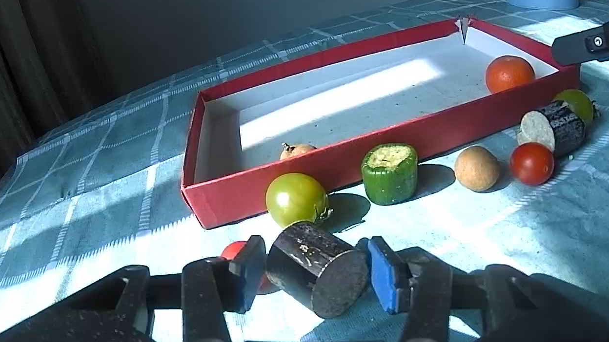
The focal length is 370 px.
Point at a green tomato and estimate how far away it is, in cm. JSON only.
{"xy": [296, 197], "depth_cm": 18.8}
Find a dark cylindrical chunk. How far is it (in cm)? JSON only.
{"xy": [315, 267], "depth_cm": 13.2}
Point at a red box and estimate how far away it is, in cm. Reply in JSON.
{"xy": [413, 87], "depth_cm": 32.9}
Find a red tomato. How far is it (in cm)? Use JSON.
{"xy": [530, 160], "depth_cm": 17.9}
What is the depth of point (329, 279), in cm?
13.3
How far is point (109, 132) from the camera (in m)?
0.438
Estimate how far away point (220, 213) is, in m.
0.215
